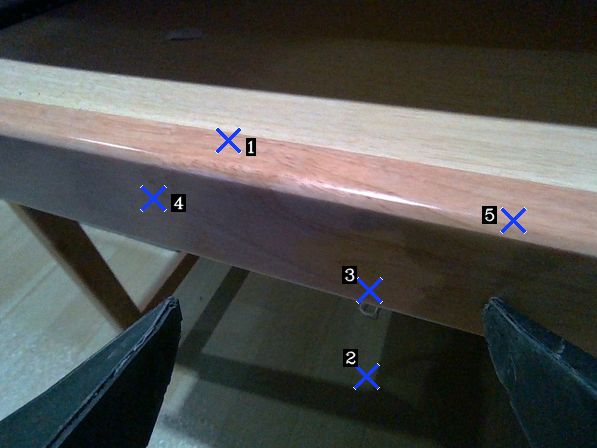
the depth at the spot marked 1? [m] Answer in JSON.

{"answer_m": 0.116}

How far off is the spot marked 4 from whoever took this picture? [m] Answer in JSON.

{"answer_m": 0.128}

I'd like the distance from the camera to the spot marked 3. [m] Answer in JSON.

{"answer_m": 0.119}

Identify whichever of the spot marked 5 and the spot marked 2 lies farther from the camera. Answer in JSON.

{"answer": "spot marked 2"}

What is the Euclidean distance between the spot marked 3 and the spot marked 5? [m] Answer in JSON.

{"answer_m": 0.048}

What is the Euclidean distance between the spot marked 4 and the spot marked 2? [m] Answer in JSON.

{"answer_m": 0.736}

